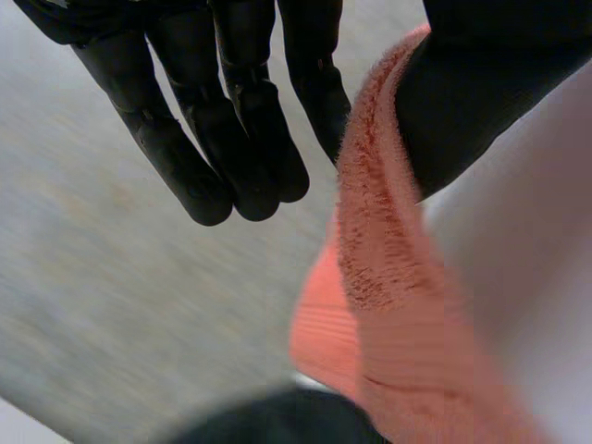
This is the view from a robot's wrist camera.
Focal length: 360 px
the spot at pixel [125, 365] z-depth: 548 mm
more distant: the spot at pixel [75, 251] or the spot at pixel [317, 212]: the spot at pixel [317, 212]
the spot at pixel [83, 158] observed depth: 506 mm
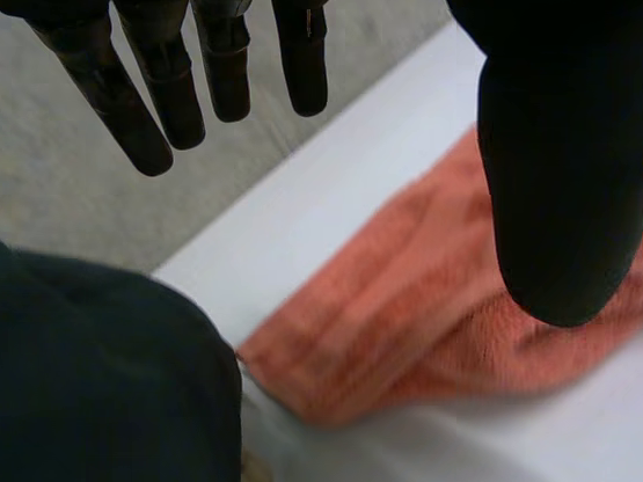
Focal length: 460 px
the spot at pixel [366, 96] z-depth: 644 mm
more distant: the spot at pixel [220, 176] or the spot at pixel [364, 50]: the spot at pixel [364, 50]
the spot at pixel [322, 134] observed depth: 616 mm
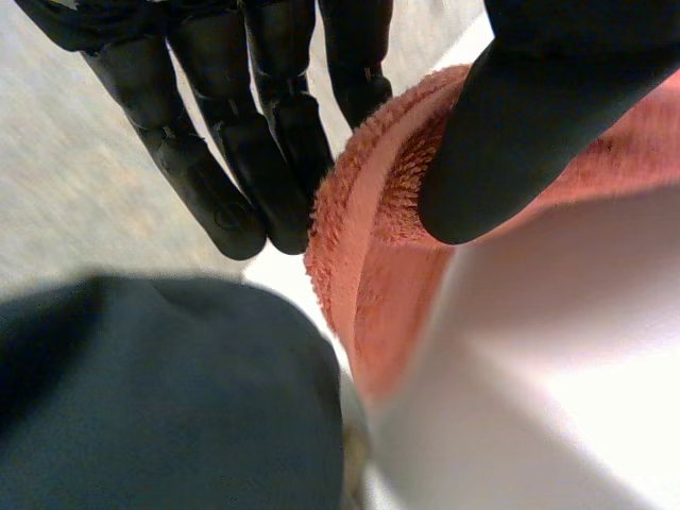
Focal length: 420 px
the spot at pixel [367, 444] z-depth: 233 mm
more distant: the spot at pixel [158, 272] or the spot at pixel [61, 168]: the spot at pixel [158, 272]
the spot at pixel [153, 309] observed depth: 197 mm
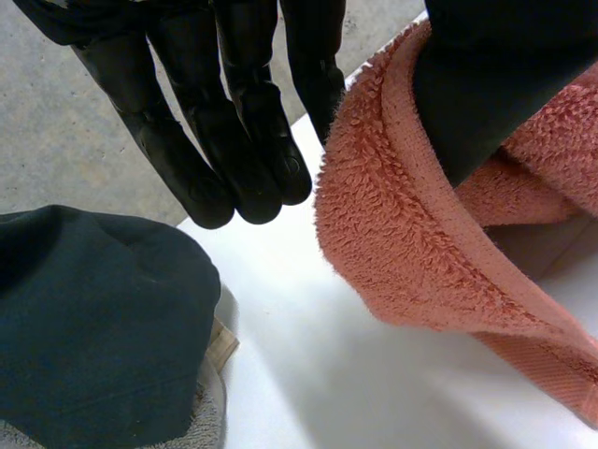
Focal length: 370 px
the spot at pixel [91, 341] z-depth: 224 mm
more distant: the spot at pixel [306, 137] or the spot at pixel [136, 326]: the spot at pixel [306, 137]
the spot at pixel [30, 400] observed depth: 208 mm
